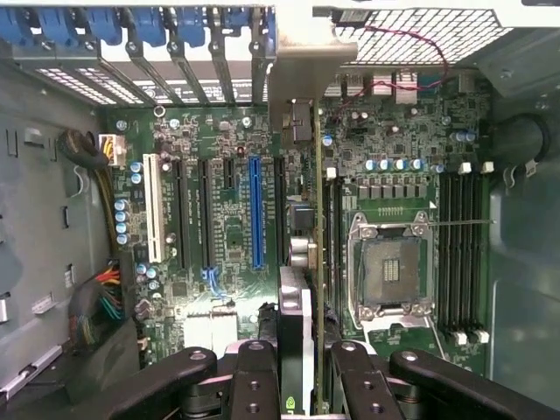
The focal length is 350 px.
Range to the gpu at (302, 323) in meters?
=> 0.12 metres
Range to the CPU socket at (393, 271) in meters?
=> 0.30 metres
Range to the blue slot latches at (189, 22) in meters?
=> 0.16 metres
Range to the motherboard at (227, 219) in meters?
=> 0.29 metres
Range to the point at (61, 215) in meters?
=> 0.22 metres
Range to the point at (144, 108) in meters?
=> 0.27 metres
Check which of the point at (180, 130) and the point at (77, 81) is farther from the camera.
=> the point at (180, 130)
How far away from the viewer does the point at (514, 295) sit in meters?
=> 0.28 metres
